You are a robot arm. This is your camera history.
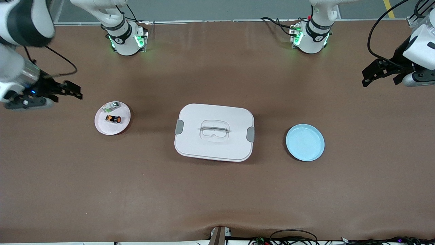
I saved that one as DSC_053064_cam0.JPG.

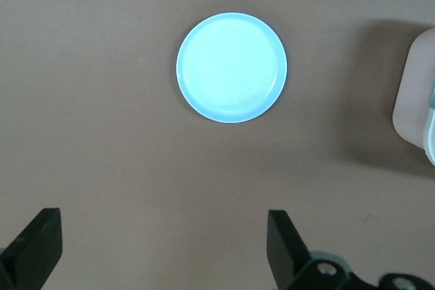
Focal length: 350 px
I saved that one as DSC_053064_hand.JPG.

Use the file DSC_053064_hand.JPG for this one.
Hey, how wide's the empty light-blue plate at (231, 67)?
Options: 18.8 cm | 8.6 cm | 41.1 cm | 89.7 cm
18.8 cm
